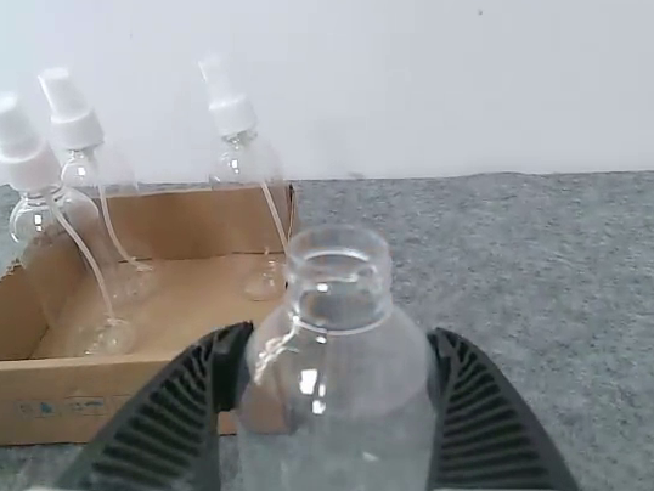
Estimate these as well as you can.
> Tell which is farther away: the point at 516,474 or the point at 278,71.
the point at 278,71
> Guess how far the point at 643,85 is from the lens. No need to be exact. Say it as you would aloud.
sixteen inches
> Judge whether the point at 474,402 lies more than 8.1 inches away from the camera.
no
